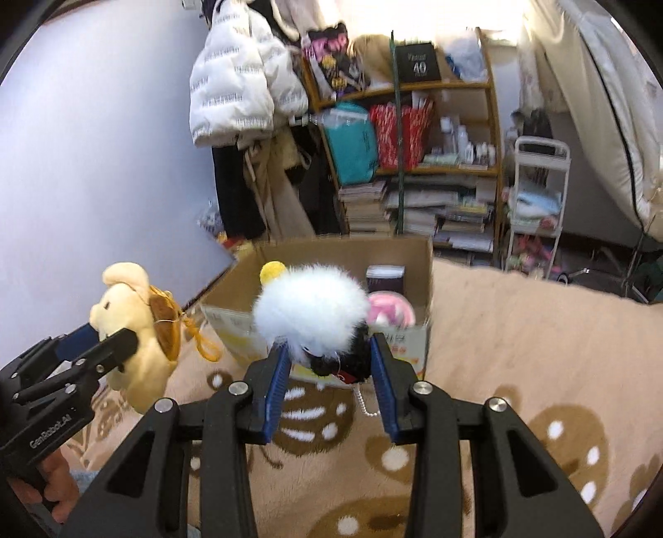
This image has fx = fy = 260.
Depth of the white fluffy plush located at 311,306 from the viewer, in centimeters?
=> Maybe 12.1 centimeters.
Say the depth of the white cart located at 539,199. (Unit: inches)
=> I'd say 24.1 inches.
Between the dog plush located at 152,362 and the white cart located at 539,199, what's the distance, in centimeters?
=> Around 99.3 centimeters, point to point.
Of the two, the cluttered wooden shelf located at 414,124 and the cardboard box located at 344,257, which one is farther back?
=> It's the cluttered wooden shelf.
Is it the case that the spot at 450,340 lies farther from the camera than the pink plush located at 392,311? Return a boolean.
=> True
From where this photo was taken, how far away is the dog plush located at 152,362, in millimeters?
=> About 128 millimeters from the camera.
